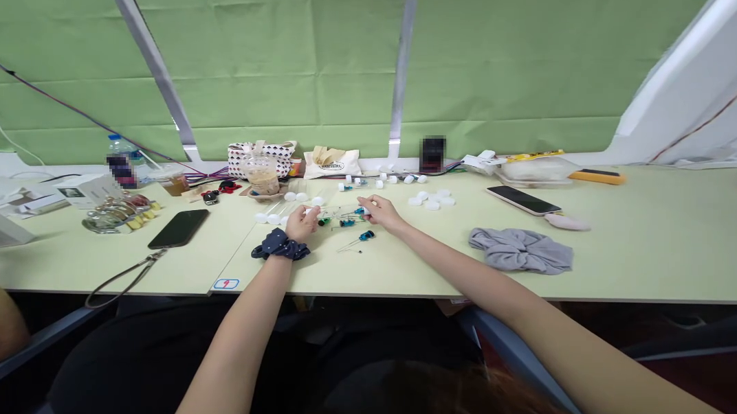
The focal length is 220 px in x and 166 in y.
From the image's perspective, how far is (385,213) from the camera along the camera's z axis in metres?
0.437

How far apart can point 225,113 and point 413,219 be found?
0.747 metres

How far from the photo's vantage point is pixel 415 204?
0.617 metres

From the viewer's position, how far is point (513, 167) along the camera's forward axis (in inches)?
28.05

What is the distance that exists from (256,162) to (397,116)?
505 mm

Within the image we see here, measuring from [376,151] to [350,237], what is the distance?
45.7cm

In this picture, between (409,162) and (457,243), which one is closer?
(457,243)

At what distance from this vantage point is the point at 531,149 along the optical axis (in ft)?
2.828

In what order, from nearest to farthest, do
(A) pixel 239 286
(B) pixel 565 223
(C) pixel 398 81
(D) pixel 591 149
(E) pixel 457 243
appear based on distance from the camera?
(A) pixel 239 286
(E) pixel 457 243
(B) pixel 565 223
(C) pixel 398 81
(D) pixel 591 149

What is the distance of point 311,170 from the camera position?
2.448 ft

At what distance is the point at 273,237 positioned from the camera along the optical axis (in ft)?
1.240

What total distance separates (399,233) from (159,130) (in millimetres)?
883

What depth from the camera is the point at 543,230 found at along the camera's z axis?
0.544 m

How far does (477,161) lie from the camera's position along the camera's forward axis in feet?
2.422

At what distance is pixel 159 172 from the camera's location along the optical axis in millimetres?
586

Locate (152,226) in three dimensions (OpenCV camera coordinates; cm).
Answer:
(-56.3, 7.2, 50.6)

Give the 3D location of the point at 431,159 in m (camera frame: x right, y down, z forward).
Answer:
(0.222, -0.224, 0.804)

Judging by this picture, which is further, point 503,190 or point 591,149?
point 591,149

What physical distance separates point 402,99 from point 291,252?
0.698 m

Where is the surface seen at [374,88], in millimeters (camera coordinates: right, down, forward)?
(19, -481, 642)

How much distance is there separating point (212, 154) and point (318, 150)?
404 millimetres

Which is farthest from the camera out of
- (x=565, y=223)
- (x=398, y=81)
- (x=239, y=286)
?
(x=398, y=81)

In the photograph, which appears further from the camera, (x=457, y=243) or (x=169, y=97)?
(x=169, y=97)
